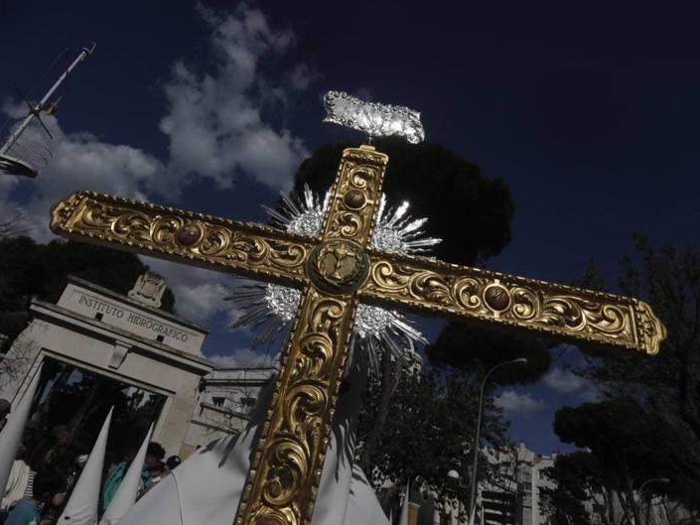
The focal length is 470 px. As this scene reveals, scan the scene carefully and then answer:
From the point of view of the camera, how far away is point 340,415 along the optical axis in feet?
7.85

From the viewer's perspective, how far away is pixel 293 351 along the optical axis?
7.42 feet

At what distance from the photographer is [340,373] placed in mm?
2226

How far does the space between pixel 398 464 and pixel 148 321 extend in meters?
10.5

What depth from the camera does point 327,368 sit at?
7.28ft

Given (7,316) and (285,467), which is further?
(7,316)

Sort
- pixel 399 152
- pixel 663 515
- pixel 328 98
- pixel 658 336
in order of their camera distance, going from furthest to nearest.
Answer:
pixel 663 515
pixel 399 152
pixel 328 98
pixel 658 336

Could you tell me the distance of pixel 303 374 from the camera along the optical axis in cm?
220

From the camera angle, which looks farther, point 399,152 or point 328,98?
point 399,152

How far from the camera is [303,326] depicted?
2.34 m

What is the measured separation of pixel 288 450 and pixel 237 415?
17.3 metres

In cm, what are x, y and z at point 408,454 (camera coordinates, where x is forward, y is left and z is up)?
(1587, -197, -648)

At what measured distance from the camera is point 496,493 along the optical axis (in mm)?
13701

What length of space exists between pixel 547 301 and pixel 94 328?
1672 cm

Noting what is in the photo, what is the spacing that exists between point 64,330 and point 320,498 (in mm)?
16765

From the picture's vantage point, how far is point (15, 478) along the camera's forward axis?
22.0ft

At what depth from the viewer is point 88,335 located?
15.9 m

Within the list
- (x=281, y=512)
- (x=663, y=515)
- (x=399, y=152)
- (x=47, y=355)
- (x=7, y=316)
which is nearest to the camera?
(x=281, y=512)

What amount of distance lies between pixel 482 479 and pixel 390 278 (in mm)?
19296

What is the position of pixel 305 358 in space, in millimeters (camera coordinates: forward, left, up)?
(2237, 215, -460)

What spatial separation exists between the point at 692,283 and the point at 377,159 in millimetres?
10228

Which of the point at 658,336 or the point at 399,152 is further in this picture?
the point at 399,152

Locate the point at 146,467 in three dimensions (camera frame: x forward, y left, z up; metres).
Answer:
(7.00, 3.07, -3.10)
